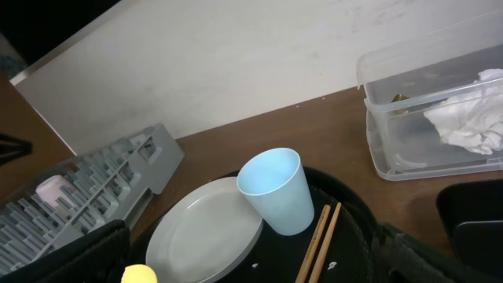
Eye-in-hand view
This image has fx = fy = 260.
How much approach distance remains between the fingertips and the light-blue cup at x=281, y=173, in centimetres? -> 20.3 cm
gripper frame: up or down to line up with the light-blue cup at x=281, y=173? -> down
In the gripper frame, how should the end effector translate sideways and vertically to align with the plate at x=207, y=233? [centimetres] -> left: 6.3 cm / down: 20.7 cm
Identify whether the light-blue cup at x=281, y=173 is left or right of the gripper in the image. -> right
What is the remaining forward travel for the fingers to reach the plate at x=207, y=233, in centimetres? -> 21.1 cm
